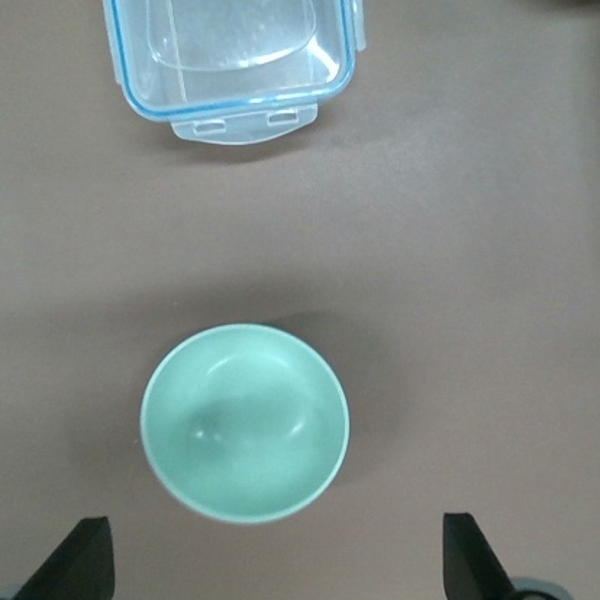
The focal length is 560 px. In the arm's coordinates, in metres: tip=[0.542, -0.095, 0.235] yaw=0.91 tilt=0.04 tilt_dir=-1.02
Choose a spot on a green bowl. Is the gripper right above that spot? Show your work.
Green bowl: at (245, 419)
Where the gripper would land: (300, 357)
Gap right in the image ≈ -0.041 m
Gap up in the image ≈ -0.046 m
Image right, in the arm's axes = (cos(yaw), sin(yaw)) = (cos(0.91), sin(0.91)) = (0.614, 0.790)
Image up, in the arm's axes = (-sin(yaw), cos(yaw)) = (-0.790, 0.614)
Move = gap right × image right + gap up × image up = -0.041 × (0.614, 0.790) + (-0.046) × (-0.790, 0.614) = (0.011, -0.061) m
Goal = tip + move = (0.542, -0.095) + (0.011, -0.061) = (0.553, -0.156) m
Distance to move = √(0.011² + (-0.061)²) = 0.062 m
Lined up (within 0.02 m)? 0.062 ≥ 0.02, so no
